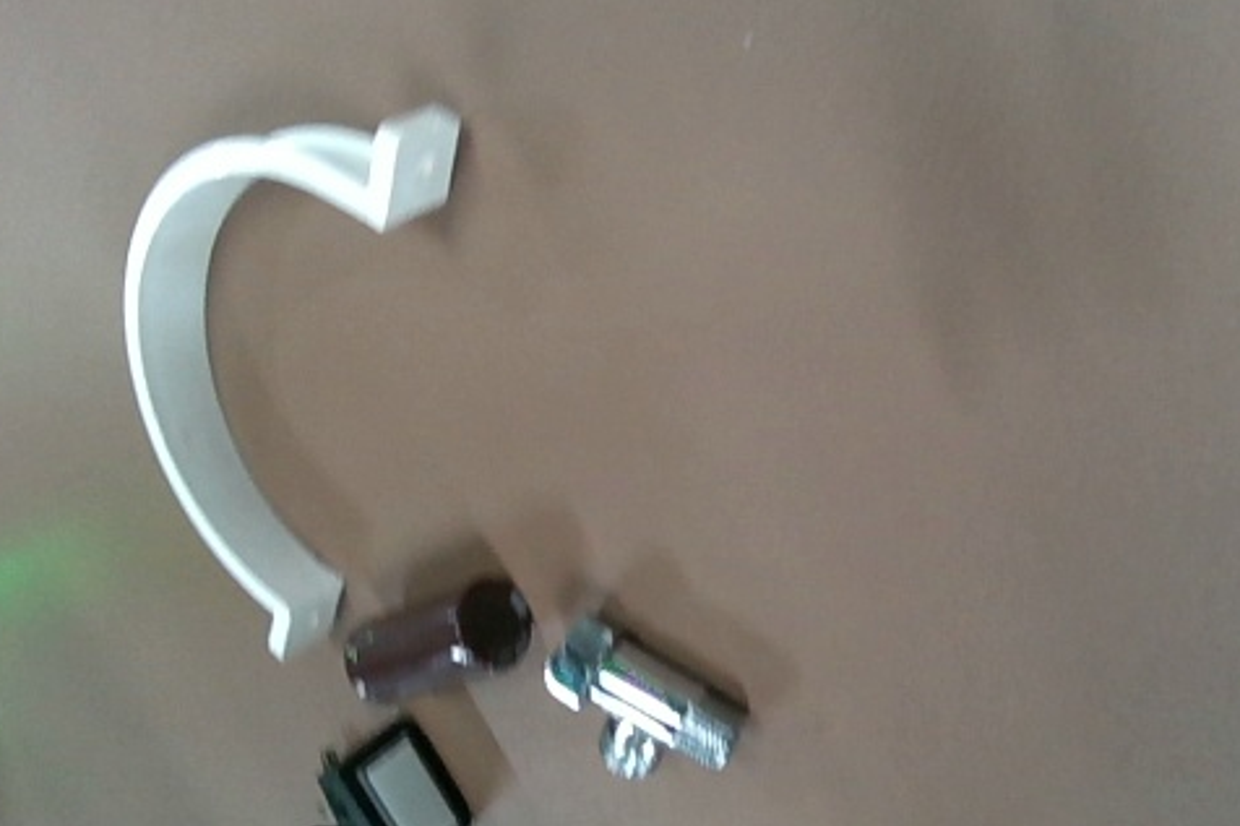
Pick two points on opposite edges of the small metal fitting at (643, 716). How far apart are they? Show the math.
Actual size: about 5.9 cm
Endpoints: (550, 658), (722, 766)
Apparent size = sqrt((722 - 550)^2 + (766 - 658)^2) = 203 px
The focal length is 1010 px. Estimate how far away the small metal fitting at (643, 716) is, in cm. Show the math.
Depth = focal length * actual size / apparent size = 1010 * 5.9 / 203 = 29.4 cm
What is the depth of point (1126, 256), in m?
0.204
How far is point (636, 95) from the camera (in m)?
0.237
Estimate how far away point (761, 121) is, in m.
0.226
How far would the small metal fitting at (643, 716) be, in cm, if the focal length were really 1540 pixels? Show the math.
Depth = focal length * actual size / apparent size = 1540 * 5.9 / 203 = 44.8 cm
